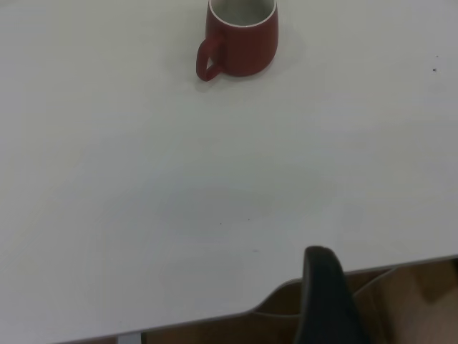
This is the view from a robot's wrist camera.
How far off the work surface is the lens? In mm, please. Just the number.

453

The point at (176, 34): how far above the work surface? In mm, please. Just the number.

0

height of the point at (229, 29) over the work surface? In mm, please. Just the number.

77

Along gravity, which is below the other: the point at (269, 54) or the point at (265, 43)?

point at (269, 54)

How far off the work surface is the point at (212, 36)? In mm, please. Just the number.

59

